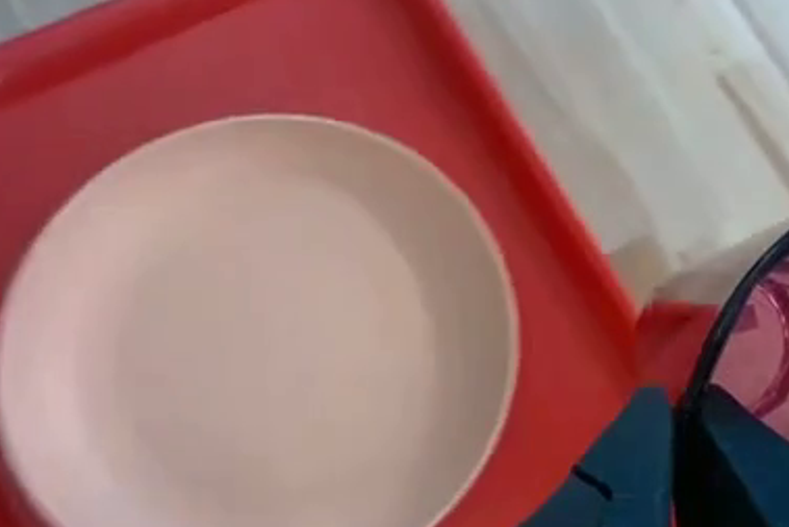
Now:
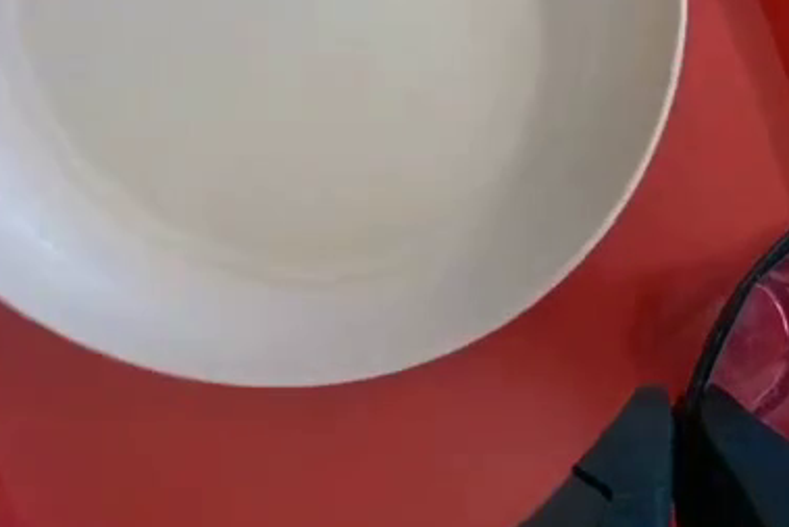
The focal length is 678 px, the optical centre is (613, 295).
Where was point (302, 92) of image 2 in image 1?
[287, 405]
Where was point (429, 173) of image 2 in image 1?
[374, 439]
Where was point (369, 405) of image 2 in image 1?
out of view
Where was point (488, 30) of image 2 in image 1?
[398, 341]
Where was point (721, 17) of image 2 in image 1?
[546, 298]
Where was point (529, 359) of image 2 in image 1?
out of view
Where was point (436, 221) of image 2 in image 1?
[382, 470]
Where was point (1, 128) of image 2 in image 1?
[104, 471]
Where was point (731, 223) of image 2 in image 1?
[580, 426]
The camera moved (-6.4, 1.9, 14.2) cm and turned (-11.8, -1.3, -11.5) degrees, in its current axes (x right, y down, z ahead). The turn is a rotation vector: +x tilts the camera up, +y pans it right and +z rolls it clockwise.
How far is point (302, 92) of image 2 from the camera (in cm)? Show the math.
Match in image 1: (287, 405)
Lens distortion: small
Without the rotation = (287, 405) rotated by (11.8, 1.3, 11.5) degrees = (305, 200)
Parallax in y = 200 - 92 = 108 px
Pixels from centre = 200 - 295 = -95 px
Depth = (focal length · move down - pixels from centre · move ahead) / parallax = (678 · 1.9 - (-95) · 14.2) / 108 = (1288.2 - (-1349)) / 108 = 2637.2 / 108 = 24.4 cm
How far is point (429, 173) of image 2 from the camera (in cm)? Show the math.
Match in image 1: (374, 439)
Lens distortion: small
Without the rotation = (374, 439) rotated by (11.8, 1.3, 11.5) degrees = (385, 250)
Parallax in y = 250 - 173 = 77 px
Pixels from centre = 250 - 295 = -45 px
Depth = (focal length · move down - pixels from centre · move ahead) / parallax = (678 · 1.9 - (-45) · 14.2) / 77 = (1288.2 - (-639)) / 77 = 1927.2 / 77 = 25.0 cm
